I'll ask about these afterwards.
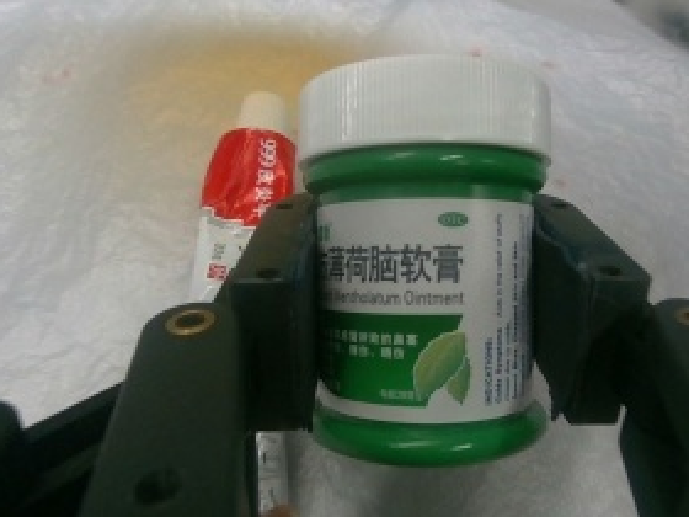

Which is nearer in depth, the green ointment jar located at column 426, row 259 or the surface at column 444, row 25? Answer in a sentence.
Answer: The green ointment jar located at column 426, row 259 is closer to the camera.
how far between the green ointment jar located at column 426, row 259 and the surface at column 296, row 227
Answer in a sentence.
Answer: I get 2.5 cm.
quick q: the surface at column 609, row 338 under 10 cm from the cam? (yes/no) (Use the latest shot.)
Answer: yes
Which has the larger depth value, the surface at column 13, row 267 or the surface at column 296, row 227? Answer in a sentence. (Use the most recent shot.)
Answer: The surface at column 13, row 267 is more distant.
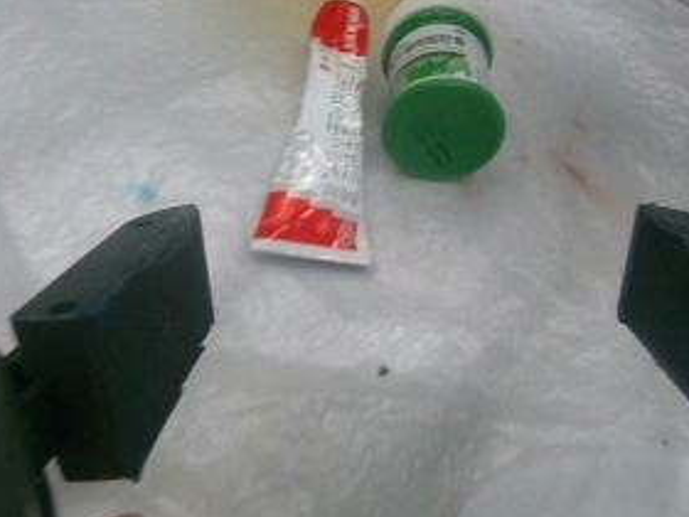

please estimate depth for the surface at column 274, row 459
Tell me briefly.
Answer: Approximately 12.4 cm.
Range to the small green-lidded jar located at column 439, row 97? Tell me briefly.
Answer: Maybe 15.9 cm.
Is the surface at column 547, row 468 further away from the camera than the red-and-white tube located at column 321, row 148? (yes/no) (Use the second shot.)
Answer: no
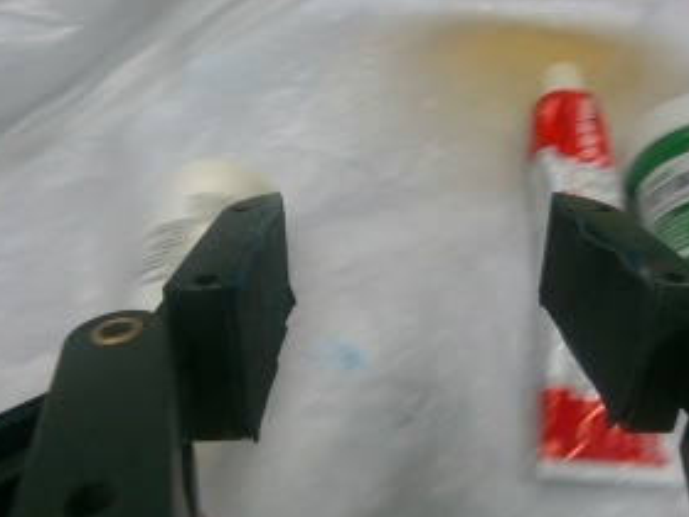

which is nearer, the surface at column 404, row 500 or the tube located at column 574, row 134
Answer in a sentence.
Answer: It's the surface at column 404, row 500.
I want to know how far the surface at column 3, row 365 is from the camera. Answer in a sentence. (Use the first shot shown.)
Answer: It's roughly 12.1 cm from the lens.
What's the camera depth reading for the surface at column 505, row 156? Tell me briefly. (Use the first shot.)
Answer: Roughly 8.2 cm.
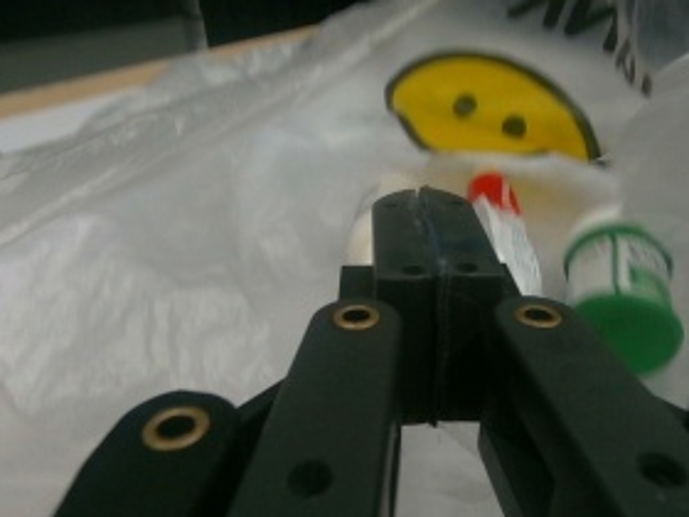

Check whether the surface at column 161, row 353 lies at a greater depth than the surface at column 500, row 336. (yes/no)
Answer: yes
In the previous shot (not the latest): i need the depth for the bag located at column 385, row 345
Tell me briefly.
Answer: Maybe 13.9 cm.
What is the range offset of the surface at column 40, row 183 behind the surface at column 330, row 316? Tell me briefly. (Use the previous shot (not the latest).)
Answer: Roughly 2.8 cm farther from the camera.
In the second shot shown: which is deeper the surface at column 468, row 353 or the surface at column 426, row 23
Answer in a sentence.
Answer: The surface at column 426, row 23 is the farther one.
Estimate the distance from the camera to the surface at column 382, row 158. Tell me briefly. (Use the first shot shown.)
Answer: Close to 8.1 cm.
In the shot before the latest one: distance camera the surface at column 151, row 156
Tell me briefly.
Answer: 18.0 cm from the camera.
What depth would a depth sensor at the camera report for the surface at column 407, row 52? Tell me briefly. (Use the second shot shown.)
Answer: Maybe 17.5 cm.
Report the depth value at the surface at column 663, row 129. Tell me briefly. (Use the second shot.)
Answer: About 21.5 cm from the camera.
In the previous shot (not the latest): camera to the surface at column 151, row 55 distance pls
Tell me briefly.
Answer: Depth: 21.0 cm.
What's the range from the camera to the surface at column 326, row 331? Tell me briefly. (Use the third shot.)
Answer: Somewhere near 14.2 cm.
